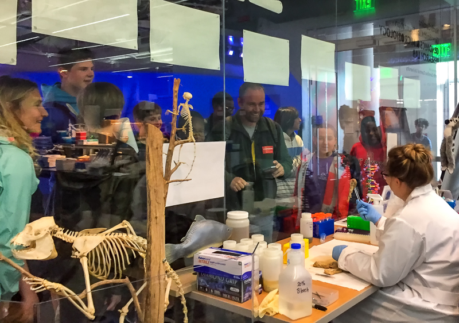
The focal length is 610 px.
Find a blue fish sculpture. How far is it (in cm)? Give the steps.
Pixel: (198, 238)
Edge pixels: (166, 256), (225, 225)
Apparent size = √((225 - 166)² + (256 - 225)²) = 67 px
Real size ≈ 25.0 cm
Depth = focal length · real size / apparent size = 610 · 25.0 / 67 = 227.6 cm
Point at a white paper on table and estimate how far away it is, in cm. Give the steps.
Pixel: (338, 277)
Edge pixels: (306, 258), (370, 284)
Apparent size = √((370 - 306)² + (284 - 258)²) = 69 px
Real size ≈ 27.1 cm
Depth = focal length · real size / apparent size = 610 · 27.1 / 69 = 239.6 cm
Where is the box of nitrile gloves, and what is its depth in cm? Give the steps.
Pixel: (224, 273)
Edge pixels: (194, 257), (251, 288)
Apparent size = √((251 - 194)² + (288 - 257)²) = 65 px
Real size ≈ 21.2 cm
Depth = focal length · real size / apparent size = 610 · 21.2 / 65 = 199.0 cm
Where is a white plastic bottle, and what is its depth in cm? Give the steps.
Pixel: (295, 287)
Edge pixels: (295, 243), (295, 319)
Apparent size = 319 - 243 = 76 px
Real size ≈ 24.7 cm
Depth = focal length · real size / apparent size = 610 · 24.7 / 76 = 198.2 cm
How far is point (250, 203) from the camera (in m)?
2.757
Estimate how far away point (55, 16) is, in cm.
193.8
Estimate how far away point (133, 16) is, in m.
2.147
